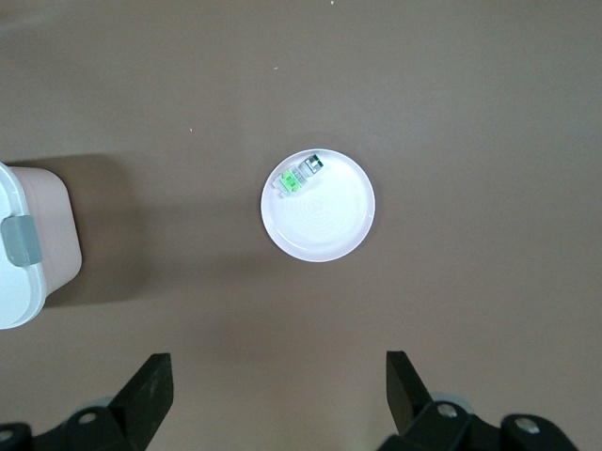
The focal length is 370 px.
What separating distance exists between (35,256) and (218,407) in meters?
0.413

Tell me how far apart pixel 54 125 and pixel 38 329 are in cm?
36.9

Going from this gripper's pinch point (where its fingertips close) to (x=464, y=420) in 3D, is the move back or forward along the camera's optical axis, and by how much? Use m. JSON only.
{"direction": "back", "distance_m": 0.064}

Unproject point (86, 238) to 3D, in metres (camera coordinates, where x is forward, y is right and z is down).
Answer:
(0.626, -0.376, 0.019)

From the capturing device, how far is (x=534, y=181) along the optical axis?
0.596 metres

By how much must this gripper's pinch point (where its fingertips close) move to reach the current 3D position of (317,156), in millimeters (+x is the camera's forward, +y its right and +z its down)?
(420, 34, -173)

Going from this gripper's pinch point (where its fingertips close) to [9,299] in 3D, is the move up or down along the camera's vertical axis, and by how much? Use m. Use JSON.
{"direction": "down", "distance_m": 0.037}

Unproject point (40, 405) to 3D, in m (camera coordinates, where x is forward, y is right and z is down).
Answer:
(0.688, -0.500, 0.341)

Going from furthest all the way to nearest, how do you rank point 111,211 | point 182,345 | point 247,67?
1. point 182,345
2. point 111,211
3. point 247,67

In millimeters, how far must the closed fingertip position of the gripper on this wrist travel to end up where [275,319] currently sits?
497

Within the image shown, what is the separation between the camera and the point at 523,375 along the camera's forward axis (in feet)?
2.160

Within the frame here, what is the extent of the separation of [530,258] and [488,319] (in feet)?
0.418

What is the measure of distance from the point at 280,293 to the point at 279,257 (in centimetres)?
6.5

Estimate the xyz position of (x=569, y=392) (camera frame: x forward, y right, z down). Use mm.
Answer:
(663, 490, 304)

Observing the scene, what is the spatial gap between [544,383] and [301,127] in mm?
636

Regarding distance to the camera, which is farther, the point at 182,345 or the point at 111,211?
the point at 182,345

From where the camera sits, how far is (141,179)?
1.990 ft

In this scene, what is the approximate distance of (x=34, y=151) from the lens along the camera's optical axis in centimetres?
60.1

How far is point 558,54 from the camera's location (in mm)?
560

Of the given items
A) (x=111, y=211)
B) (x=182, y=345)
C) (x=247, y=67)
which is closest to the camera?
(x=247, y=67)

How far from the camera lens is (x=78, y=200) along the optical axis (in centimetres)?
61.4

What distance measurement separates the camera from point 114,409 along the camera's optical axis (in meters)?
0.114

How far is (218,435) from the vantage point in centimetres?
69.3

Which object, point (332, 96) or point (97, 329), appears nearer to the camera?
point (332, 96)

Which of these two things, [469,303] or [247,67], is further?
[469,303]

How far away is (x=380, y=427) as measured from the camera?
683 mm

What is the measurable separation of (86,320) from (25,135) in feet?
1.093
